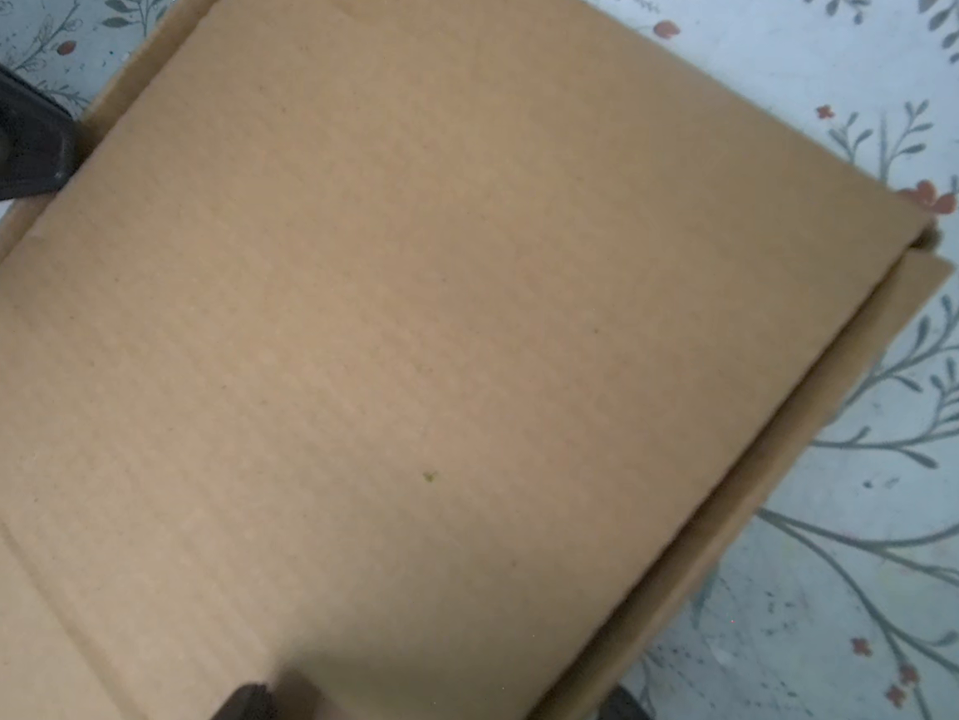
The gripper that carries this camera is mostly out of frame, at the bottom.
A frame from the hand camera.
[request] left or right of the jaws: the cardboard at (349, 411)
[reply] Left.
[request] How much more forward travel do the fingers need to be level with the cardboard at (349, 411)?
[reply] 0.029 meters.
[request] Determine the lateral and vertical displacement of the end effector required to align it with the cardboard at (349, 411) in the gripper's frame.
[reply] 0.014 meters left, 0.039 meters up.
